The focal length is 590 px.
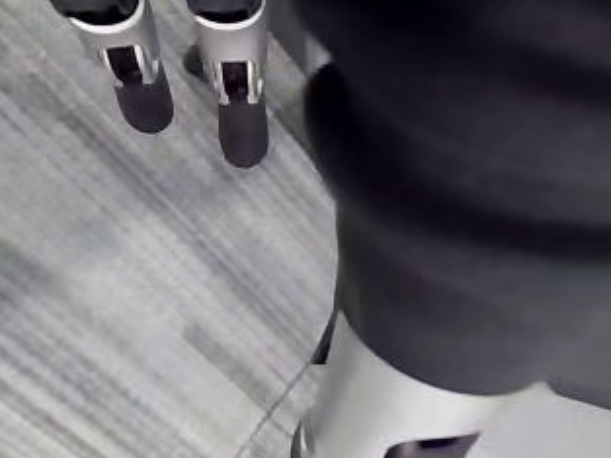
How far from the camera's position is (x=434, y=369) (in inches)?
2.71

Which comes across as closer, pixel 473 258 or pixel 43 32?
pixel 473 258

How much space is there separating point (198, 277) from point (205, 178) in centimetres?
10.9

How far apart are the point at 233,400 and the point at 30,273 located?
0.258m

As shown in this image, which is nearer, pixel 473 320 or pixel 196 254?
pixel 473 320

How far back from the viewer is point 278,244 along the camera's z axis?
68.9 cm

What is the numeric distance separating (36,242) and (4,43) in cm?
18.5

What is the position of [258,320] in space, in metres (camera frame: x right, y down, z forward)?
(-0.054, 0.107, 0.682)

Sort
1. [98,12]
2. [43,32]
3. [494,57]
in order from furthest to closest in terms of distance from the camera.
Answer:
[43,32]
[98,12]
[494,57]

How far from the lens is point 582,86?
0.159ft

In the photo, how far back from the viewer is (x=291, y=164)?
69.4cm

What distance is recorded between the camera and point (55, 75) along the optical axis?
0.569 metres

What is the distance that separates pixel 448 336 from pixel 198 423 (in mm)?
640

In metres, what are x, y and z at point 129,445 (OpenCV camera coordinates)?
(-0.185, 0.229, 0.623)

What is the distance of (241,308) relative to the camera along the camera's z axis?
671 millimetres

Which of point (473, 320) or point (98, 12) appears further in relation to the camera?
point (98, 12)

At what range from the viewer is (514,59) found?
0.049 meters

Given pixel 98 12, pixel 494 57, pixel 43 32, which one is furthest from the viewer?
pixel 43 32

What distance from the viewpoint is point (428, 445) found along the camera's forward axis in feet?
0.259

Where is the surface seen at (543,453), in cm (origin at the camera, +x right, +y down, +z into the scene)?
(20.0, 18.9, 49.4)

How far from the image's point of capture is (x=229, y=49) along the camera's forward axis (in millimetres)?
159

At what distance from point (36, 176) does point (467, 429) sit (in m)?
0.569

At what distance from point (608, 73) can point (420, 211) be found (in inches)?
0.76
